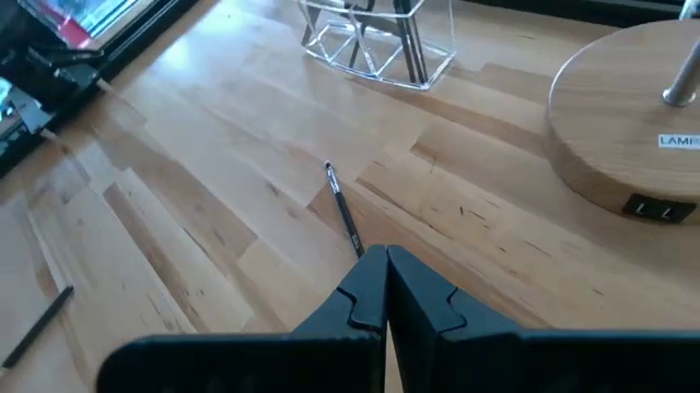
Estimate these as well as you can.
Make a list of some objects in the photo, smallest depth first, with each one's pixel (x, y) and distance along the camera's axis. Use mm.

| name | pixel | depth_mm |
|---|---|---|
| round wooden lamp base | [613, 137] | 218 |
| black pencil | [347, 217] | 288 |
| black pencil | [403, 26] | 297 |
| clear wire holder | [410, 44] | 310 |
| black pencil | [56, 306] | 348 |

